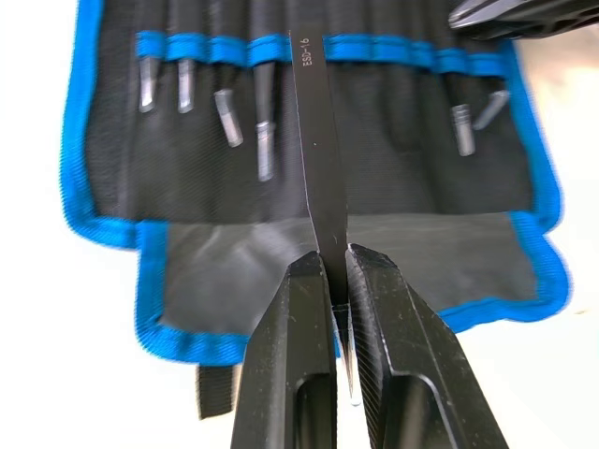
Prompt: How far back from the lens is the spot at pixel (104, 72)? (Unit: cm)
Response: 15.2

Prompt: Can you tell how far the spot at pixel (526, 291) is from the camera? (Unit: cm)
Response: 15.2

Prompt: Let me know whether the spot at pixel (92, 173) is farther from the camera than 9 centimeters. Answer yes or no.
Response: yes

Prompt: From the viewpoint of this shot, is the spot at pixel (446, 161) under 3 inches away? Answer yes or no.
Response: no

